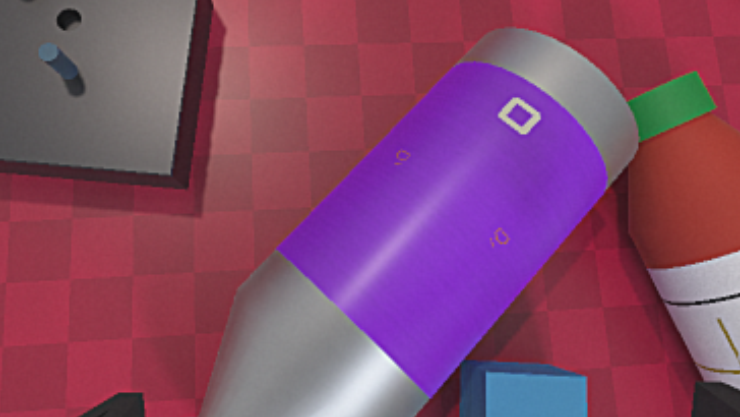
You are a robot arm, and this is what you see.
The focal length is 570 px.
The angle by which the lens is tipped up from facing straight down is 10 degrees.
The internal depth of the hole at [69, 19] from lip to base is 0.5 centimeters.
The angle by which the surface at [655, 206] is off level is 75 degrees.
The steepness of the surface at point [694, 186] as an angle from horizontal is 45 degrees.
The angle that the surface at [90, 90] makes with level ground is 0 degrees.
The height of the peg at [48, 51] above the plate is 1.5 centimeters.
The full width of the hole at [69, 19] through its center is 0.8 centimeters.
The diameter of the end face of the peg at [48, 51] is 0.5 centimeters.
